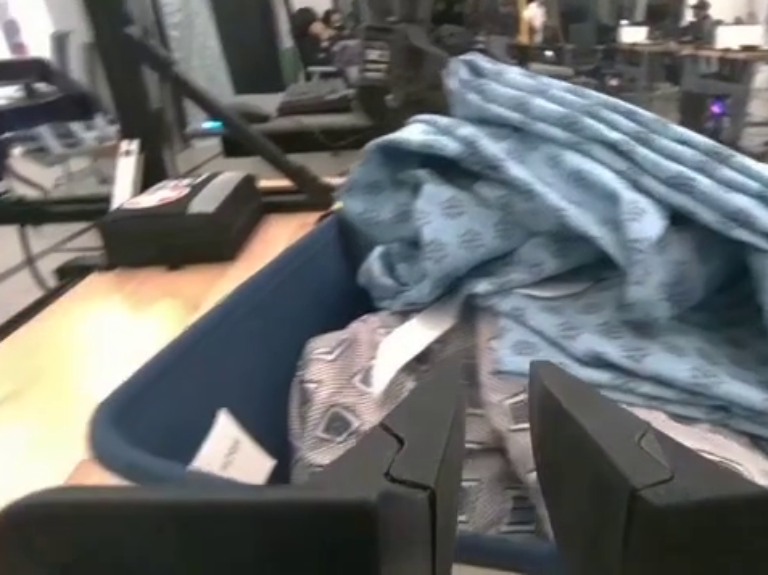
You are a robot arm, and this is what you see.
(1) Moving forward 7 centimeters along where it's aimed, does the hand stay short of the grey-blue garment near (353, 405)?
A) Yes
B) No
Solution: A
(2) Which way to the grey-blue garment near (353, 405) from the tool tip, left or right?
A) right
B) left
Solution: B
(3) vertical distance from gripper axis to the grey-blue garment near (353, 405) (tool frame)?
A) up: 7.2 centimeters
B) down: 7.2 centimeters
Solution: B
